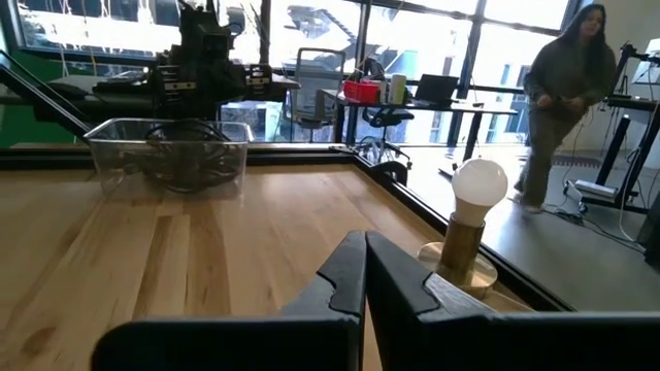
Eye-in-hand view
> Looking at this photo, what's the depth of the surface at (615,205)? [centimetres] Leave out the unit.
283.9
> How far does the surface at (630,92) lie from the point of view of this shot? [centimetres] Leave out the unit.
282.1
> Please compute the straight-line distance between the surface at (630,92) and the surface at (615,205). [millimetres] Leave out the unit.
977
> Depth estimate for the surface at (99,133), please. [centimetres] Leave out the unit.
53.1
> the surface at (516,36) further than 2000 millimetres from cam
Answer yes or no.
yes
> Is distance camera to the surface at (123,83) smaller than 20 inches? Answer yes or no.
no
